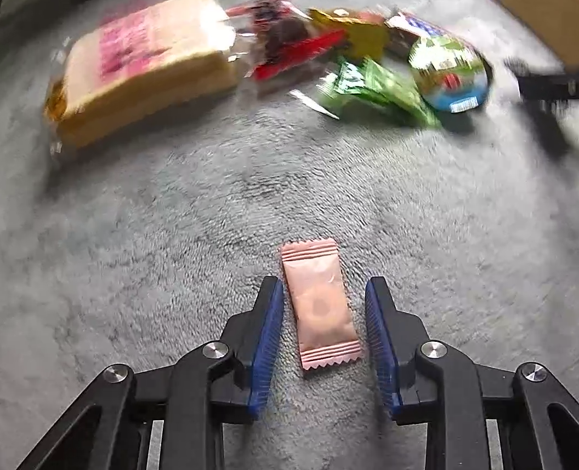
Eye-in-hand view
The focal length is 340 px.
I'd like the distance from the camera to pixel (259, 143). -> about 6.3 inches
What's the distance to pixel (412, 274) from the camera position? -> about 5.1 inches
Distance of pixel (464, 218) from the lens? -> about 5.4 inches
As seen in the photo, which lies farther from the camera: pixel (475, 256) or pixel (283, 16)? -> pixel (283, 16)
Which sits further from the lens, pixel (465, 17) or pixel (428, 70)? -> pixel (465, 17)
